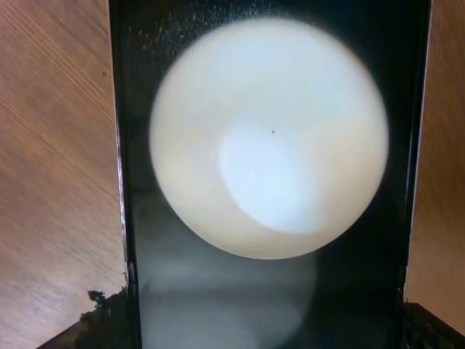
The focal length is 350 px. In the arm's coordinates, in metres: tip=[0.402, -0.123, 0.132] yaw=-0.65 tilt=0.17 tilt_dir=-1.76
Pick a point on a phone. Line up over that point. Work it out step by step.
Phone: pixel (292, 320)
Where the gripper would land: (269, 320)
Gap right in the picture: about 0.005 m
Gap up in the picture: about 0.005 m
Picture right, in the arm's axes = (cos(yaw), sin(yaw)) = (cos(-0.65), sin(-0.65)) = (0.796, -0.605)
Picture up, in the arm's axes = (-sin(yaw), cos(yaw)) = (0.605, 0.796)
Move = gap right * picture right + gap up * picture up = 0.005 * (0.796, -0.605) + 0.005 * (0.605, 0.796) = (0.007, 0.001) m
New position = tip + move = (0.402, -0.123) + (0.007, 0.001) = (0.409, -0.122) m
Distance to move = sqrt(0.007^2 + 0.001^2) = 0.007 m
Already lined up (within 0.02 m)? 0.007 < 0.02, so yes
